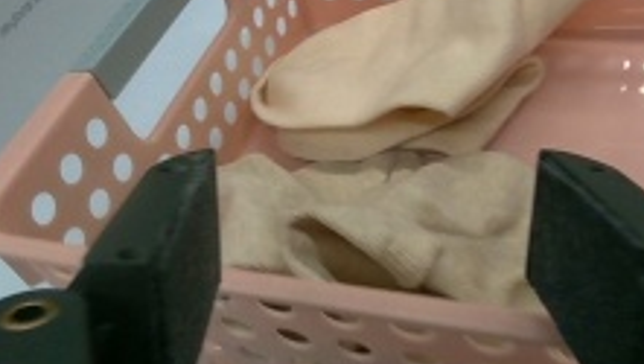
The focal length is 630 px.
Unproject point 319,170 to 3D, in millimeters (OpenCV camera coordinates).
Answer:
(-1, -5, 250)

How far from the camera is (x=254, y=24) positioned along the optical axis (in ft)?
0.90

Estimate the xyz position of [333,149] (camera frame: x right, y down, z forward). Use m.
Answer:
(0.005, -0.012, 0.243)

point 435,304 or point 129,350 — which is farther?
point 435,304

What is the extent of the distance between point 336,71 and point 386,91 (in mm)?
31

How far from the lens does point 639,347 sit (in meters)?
0.07

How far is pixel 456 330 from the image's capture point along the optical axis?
11.4 cm

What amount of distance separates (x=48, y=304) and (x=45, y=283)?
0.370 ft

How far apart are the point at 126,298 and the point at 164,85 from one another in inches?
10.65

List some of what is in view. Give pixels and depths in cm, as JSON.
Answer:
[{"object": "crumpled sock", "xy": [394, 222], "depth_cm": 19.1}]

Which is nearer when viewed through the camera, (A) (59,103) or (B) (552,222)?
(B) (552,222)

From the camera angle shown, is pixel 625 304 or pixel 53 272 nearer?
pixel 625 304

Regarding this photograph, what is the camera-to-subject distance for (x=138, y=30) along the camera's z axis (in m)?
0.21

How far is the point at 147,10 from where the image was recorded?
214mm

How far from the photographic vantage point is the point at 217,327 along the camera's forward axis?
15.9 cm

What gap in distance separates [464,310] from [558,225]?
2.7 centimetres

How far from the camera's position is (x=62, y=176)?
0.18 meters

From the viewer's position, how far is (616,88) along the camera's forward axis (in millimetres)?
251
